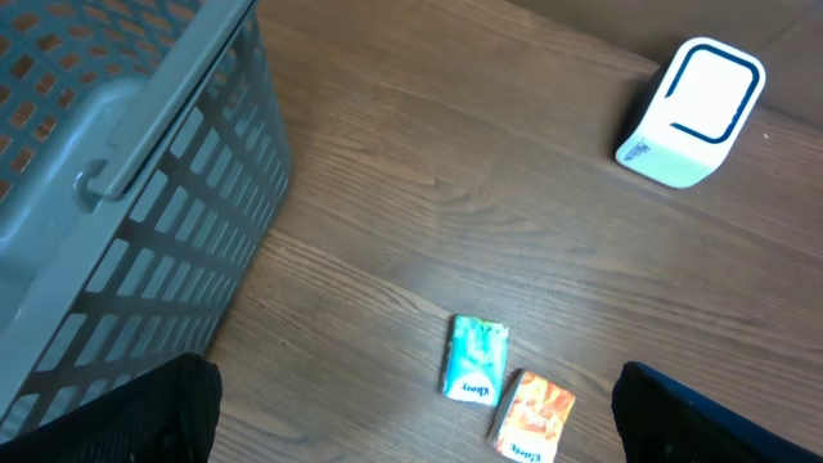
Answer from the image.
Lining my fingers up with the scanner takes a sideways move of 273 mm right.
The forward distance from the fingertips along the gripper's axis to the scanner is 350 mm.
